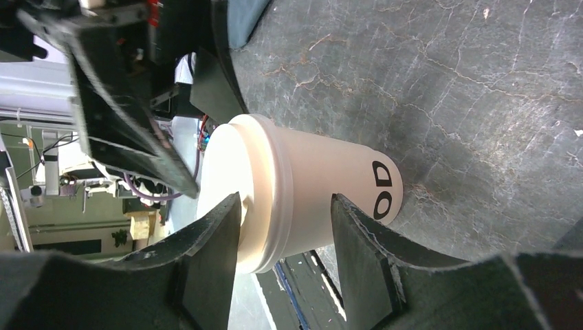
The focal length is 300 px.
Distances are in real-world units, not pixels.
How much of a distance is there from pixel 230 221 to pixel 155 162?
112 millimetres

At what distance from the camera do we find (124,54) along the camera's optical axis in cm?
20.3

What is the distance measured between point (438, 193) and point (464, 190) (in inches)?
0.63

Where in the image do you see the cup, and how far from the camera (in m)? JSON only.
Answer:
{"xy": [309, 179], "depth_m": 0.150}

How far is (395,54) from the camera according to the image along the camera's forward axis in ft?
0.706

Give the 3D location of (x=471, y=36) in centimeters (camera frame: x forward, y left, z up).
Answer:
(17.0, -10.5, 7.5)

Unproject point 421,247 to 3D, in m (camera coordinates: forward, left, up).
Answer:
(0.083, -0.037, -0.023)

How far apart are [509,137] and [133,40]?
240mm

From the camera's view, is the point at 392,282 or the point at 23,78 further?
the point at 23,78

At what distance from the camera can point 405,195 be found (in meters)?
0.205

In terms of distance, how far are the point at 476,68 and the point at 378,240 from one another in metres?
0.138

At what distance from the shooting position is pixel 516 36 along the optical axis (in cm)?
15.1

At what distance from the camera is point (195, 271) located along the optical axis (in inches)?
2.82

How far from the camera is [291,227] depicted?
14.3cm

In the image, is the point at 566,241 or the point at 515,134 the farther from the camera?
the point at 515,134

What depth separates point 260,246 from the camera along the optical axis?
0.135 meters

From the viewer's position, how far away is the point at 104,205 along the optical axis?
436.1cm
